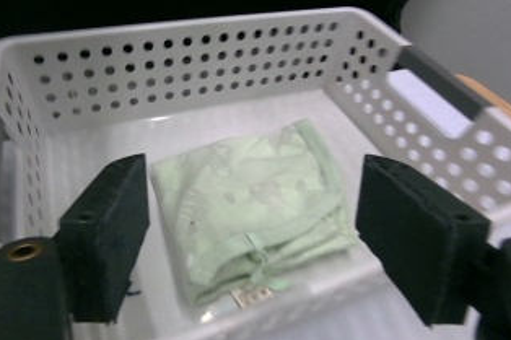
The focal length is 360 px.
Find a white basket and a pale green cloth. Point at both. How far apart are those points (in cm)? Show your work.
White basket: at (104, 93), depth ≈ 27.0 cm
Pale green cloth: at (249, 194), depth ≈ 23.6 cm
Offset across the image ≈ 13.0 cm
Depth offset = 27.0 − 23.6 = 3.4 cm
Distance = √(offset across the image² + depth offset²) = √(13.0² + 3.4²) = 13.4 cm
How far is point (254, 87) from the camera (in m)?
0.323
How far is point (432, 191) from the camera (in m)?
0.079
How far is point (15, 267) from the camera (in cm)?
6.0
